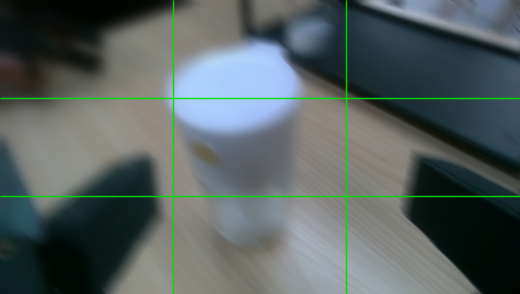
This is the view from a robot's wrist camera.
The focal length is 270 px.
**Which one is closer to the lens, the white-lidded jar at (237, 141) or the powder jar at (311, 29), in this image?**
white-lidded jar

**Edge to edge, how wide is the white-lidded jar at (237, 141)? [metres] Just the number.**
0.053

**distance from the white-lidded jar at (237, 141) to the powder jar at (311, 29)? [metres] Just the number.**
0.272

